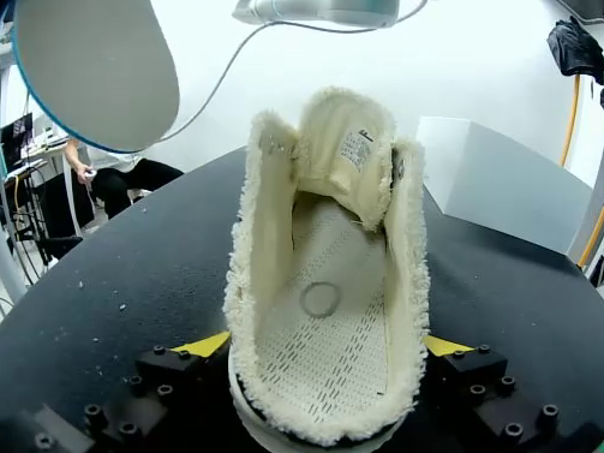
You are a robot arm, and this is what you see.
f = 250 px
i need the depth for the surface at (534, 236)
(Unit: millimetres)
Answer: 281 mm.
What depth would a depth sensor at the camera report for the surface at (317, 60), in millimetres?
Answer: 1218 mm.
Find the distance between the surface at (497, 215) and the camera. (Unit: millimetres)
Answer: 293 mm.
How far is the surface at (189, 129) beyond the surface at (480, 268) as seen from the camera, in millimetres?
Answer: 1370 mm.
